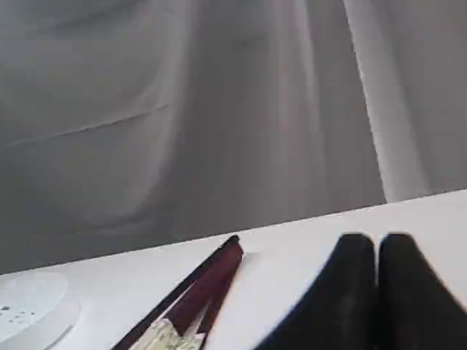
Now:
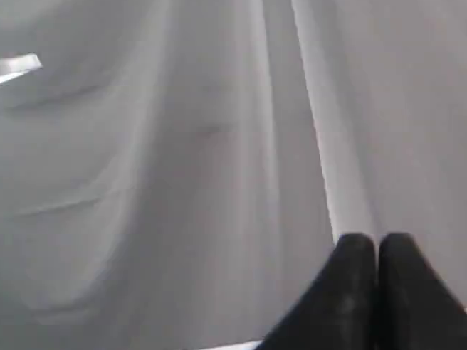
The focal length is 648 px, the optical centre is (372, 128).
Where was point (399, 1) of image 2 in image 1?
out of view
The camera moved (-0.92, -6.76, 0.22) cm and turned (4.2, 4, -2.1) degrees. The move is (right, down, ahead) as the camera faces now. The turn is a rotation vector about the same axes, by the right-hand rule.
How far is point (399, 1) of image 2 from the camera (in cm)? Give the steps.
In image 1: out of view, so can't triangulate
Depth ≈ 85.2 cm
